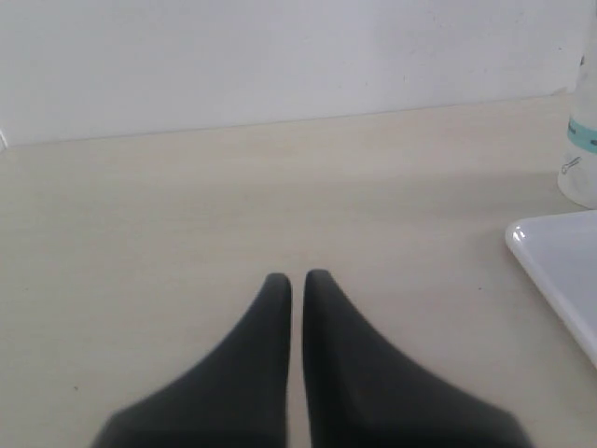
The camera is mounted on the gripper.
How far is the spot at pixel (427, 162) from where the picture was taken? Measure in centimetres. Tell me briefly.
The spot at pixel (427, 162) appears at a camera distance of 53.8 centimetres.
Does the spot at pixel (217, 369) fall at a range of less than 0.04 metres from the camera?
No
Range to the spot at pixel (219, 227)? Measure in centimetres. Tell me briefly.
From where the picture was taken, the spot at pixel (219, 227) is about 47.0 centimetres away.
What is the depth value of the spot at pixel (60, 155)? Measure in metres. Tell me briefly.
The spot at pixel (60, 155) has a depth from the camera of 0.664 metres.
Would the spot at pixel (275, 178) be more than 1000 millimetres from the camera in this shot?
No
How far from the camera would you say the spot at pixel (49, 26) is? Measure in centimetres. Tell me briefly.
The spot at pixel (49, 26) is at a depth of 60.2 centimetres.
